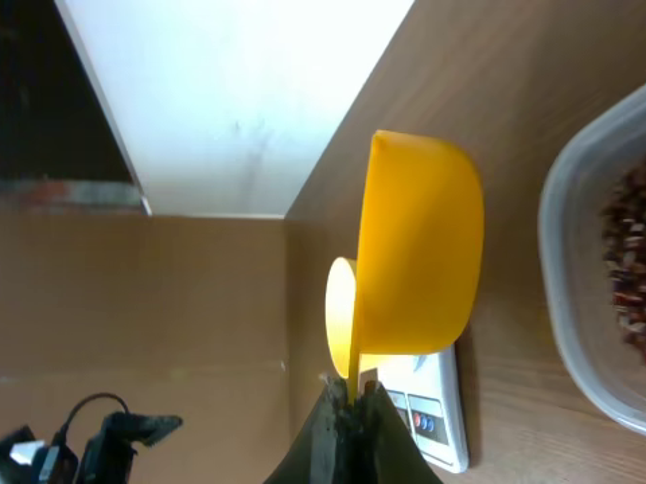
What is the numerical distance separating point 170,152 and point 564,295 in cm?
81.4

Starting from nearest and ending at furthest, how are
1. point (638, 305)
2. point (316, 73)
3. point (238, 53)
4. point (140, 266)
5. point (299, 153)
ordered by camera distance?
point (638, 305) < point (238, 53) < point (316, 73) < point (299, 153) < point (140, 266)

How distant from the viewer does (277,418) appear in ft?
3.794

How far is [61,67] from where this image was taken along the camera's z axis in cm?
126.1

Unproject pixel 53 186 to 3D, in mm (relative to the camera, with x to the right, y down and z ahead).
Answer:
(-702, -147, 1202)

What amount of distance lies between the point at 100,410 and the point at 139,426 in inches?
26.78

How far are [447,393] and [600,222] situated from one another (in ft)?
0.763

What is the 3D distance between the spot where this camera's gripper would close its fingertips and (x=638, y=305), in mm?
137

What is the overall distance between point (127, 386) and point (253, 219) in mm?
531

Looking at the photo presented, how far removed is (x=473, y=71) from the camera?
0.369 meters

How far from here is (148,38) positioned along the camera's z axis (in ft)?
1.800

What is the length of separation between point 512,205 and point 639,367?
0.175m

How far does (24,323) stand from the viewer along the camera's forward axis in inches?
43.58

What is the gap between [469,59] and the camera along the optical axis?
0.374m

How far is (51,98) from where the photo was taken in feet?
3.994

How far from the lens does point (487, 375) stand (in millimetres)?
339

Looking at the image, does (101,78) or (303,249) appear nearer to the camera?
(101,78)

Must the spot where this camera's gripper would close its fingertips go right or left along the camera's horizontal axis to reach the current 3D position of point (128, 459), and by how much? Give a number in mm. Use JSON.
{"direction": "left", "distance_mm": 241}

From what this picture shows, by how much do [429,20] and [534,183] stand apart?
248 mm

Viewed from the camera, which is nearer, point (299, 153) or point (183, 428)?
point (299, 153)

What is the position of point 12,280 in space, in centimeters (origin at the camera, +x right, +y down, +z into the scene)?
(-75.1, 9.3, 112.4)

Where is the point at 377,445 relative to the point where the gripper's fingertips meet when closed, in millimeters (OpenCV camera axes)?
(0, -5, -30)

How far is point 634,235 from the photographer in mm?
165

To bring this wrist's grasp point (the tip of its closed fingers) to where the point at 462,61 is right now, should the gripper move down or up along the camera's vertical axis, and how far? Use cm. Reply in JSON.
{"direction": "up", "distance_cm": 20.0}

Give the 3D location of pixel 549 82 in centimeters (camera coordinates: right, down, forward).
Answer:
(15.3, -10.7, 28.0)

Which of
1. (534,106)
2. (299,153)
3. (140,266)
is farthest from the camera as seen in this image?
(140,266)

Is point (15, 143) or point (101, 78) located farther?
point (15, 143)
